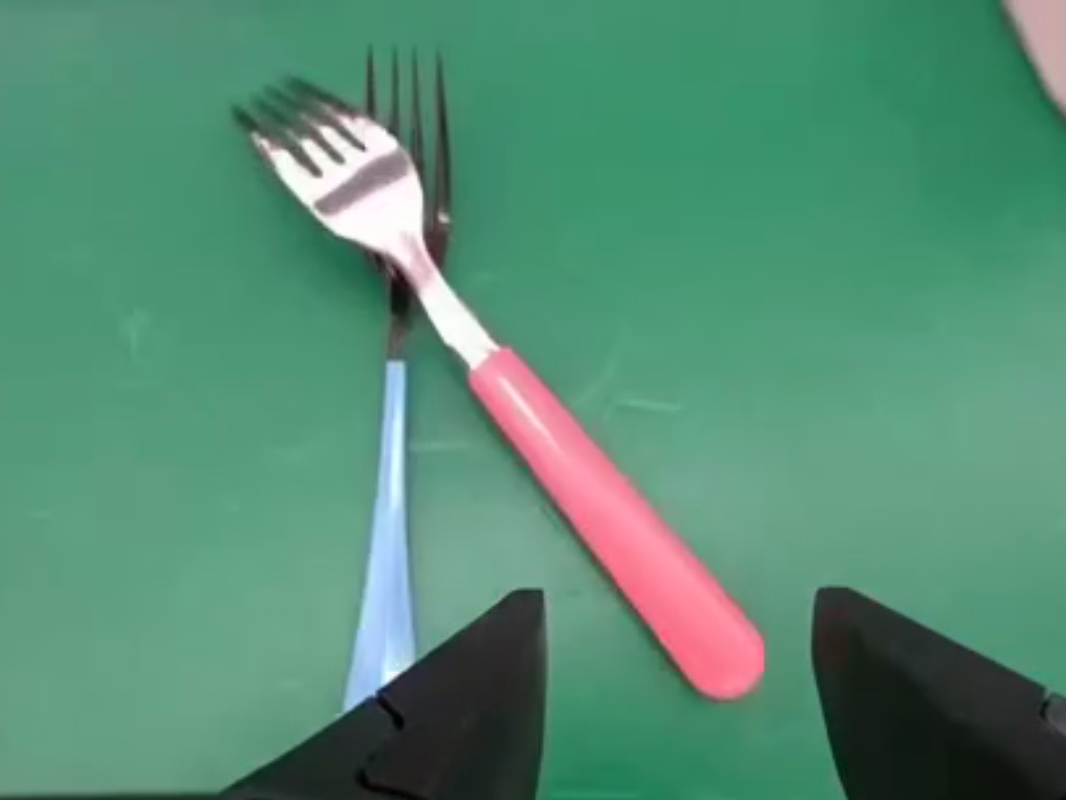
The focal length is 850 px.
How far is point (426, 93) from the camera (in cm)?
22.6
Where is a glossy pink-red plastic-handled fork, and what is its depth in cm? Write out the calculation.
Position in the image: (329, 153)
Endpoints: (279, 87), (758, 675)
Apparent size = sqrt((758 - 279)^2 + (675 - 87)^2) = 758 px
True size: about 18.7 cm
Distance = focal length * true size / apparent size = 850 * 18.7 / 758 = 21.0 cm
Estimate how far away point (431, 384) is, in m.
0.205
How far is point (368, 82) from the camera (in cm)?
22.0
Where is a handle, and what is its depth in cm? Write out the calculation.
Position in the image: (704, 630)
Endpoints: (489, 355), (748, 689)
Apparent size = sqrt((748 - 489)^2 + (689 - 355)^2) = 423 px
True size: about 9.7 cm
Distance = focal length * true size / apparent size = 850 * 9.7 / 423 = 19.5 cm
